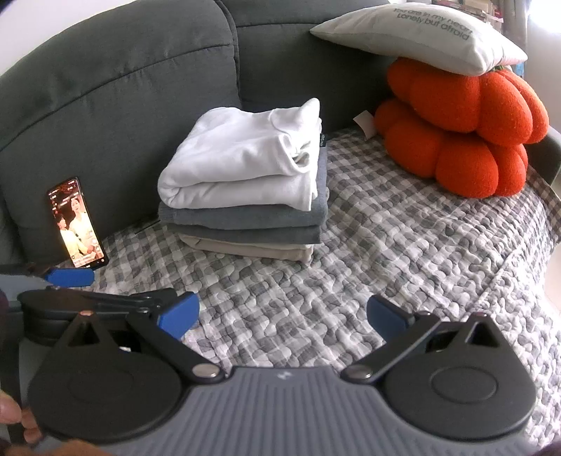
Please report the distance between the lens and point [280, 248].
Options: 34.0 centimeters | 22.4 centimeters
34.0 centimeters
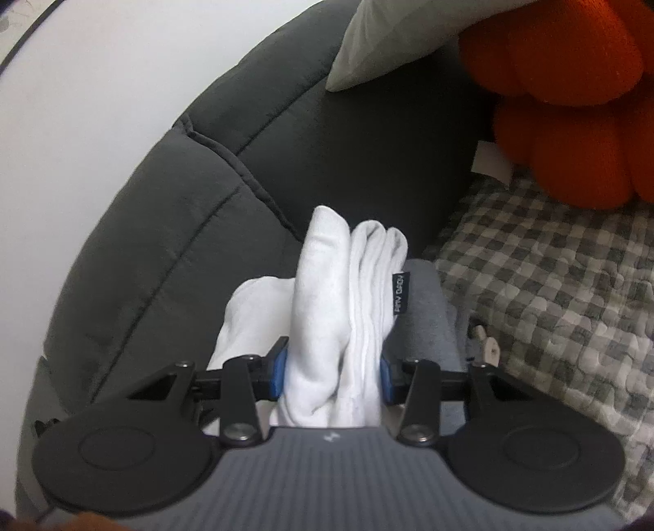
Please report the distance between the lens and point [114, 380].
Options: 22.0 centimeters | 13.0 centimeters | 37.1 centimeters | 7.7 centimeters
37.1 centimeters
